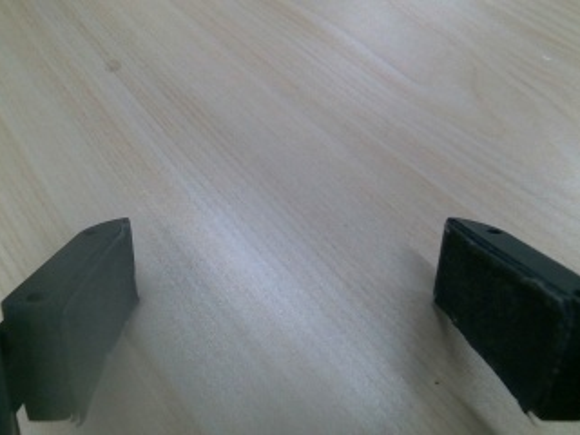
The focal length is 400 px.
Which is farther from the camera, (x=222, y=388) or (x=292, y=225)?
(x=292, y=225)

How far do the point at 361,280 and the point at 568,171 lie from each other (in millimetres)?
78

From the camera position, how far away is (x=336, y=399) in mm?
93

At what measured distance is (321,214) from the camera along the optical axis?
0.117 m

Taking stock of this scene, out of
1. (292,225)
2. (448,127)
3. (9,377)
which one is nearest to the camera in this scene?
(9,377)

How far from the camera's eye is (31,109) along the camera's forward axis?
0.418 feet

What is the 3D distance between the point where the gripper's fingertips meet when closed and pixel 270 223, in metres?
0.006

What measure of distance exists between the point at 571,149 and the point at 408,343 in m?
0.089

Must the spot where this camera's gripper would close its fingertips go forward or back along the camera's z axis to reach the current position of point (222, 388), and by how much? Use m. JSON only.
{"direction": "back", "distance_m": 0.021}

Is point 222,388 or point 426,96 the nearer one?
point 222,388

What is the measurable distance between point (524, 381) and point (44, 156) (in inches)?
5.34

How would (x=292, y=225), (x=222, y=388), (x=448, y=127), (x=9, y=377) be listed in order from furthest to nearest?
(x=448, y=127) > (x=292, y=225) > (x=222, y=388) > (x=9, y=377)

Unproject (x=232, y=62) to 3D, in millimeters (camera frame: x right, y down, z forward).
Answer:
(-22, -58, 145)

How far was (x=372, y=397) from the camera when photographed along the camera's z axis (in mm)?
94

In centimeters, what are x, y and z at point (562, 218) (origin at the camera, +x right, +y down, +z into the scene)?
(7.9, 0.0, 12.3)

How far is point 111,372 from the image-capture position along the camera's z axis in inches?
3.56

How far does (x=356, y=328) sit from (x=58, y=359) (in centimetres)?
6.8

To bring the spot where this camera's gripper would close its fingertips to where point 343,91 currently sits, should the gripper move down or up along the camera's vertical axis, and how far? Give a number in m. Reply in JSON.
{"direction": "up", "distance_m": 0.051}

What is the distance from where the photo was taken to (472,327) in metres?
0.082

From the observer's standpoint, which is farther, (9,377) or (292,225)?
(292,225)

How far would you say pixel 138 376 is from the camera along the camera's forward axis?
91 millimetres

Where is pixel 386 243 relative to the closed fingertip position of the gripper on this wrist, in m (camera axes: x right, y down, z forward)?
(0.029, 0.001, 0.001)

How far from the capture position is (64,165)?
0.117m

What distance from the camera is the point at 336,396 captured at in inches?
3.67

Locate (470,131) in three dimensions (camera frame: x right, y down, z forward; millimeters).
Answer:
(60, -29, 137)

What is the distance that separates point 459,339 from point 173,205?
85mm

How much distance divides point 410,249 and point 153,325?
72mm
